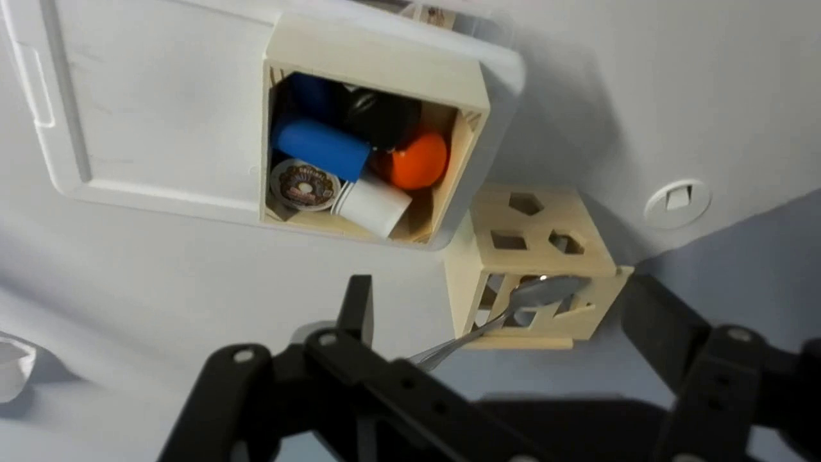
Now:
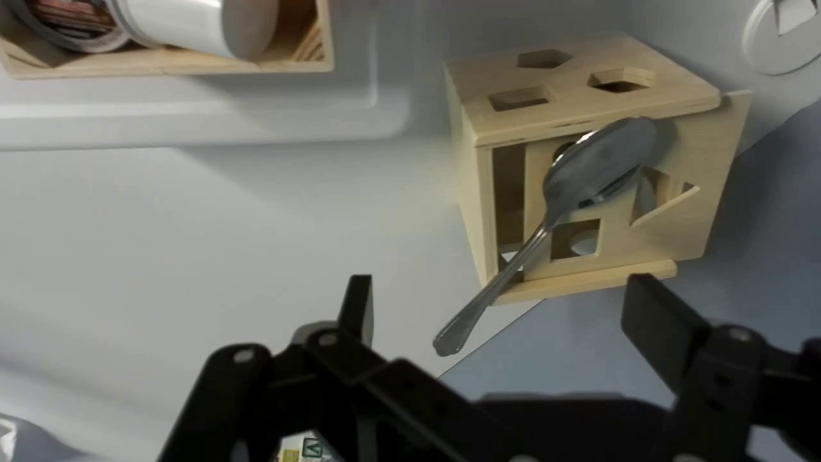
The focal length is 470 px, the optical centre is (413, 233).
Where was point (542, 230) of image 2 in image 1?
[503, 315]
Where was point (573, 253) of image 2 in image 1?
[516, 323]
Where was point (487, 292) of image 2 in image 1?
[460, 341]
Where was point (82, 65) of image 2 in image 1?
[298, 222]
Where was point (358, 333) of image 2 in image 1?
on the gripper
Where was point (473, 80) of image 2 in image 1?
[481, 211]
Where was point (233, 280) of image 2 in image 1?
[263, 280]
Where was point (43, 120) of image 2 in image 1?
[227, 208]
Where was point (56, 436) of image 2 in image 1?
[65, 363]
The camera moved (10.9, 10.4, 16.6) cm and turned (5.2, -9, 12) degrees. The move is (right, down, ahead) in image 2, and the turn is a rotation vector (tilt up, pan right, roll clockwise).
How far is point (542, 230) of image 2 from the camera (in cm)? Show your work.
Same point in image 1: (503, 315)
Lens distortion: small
With the camera's turn undone = (503, 315) rotated by (-5.2, 9, -12) degrees = (606, 334)
Disparity in y = 334 − 230 = 104 px
Pixels from centre = 334 − 233 = 101 px
Depth = (focal length × move down − pixels from centre × move ahead) ÷ disparity = (470 × 10.4 − 101 × 16.6) ÷ 104 = (4888 − 1676.6) ÷ 104 = 3211.4 ÷ 104 = 30.9 cm
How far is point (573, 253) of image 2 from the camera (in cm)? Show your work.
Same point in image 1: (516, 323)
Lens distortion: small
With the camera's turn undone = (516, 323) rotated by (-5.2, 9, -12) degrees = (622, 340)
Disparity in y = 340 − 253 = 87 px
Pixels from centre = 340 − 233 = 107 px
Depth = (focal length × move down − pixels from centre × move ahead) ÷ disparity = (470 × 10.4 − 107 × 16.6) ÷ 87 = (4888 − 1776.2) ÷ 87 = 3111.8 ÷ 87 = 35.8 cm
